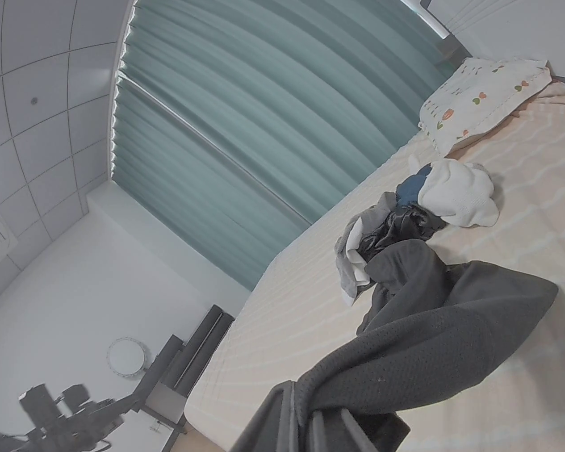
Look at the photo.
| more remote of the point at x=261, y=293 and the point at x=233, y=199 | point at x=233, y=199 |
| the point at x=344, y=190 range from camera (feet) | 6.1 |
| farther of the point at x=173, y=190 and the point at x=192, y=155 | point at x=173, y=190 |
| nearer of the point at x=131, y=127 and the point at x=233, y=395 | point at x=233, y=395 |
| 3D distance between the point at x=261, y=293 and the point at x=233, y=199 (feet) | 3.9 |
